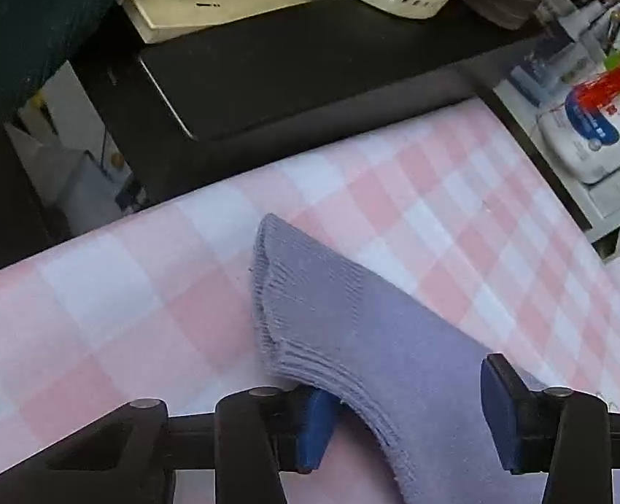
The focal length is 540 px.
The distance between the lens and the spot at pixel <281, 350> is 15 centimetres.
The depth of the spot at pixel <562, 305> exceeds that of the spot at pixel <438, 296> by 8 centimetres.
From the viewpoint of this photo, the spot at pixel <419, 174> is 27 centimetres away.
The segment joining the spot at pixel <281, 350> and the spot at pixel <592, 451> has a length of 9 centimetres.
